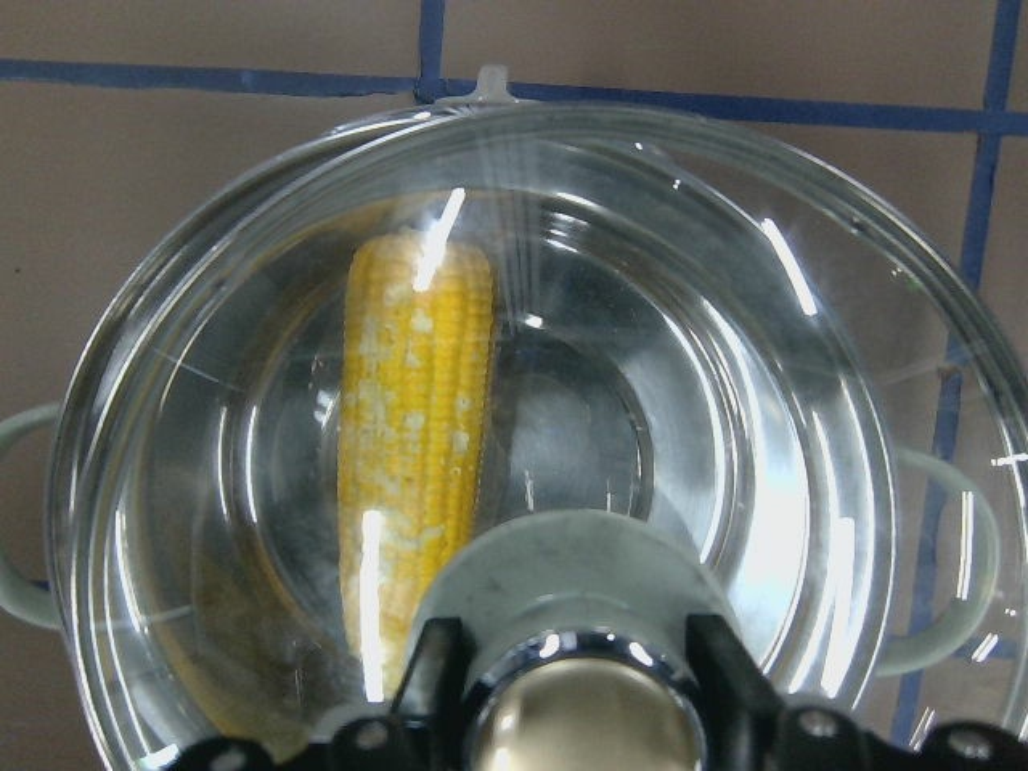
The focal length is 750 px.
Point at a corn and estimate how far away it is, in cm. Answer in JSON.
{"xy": [420, 304], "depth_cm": 23.5}
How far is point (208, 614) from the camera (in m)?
0.221
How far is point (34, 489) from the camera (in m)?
0.350
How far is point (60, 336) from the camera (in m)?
0.339
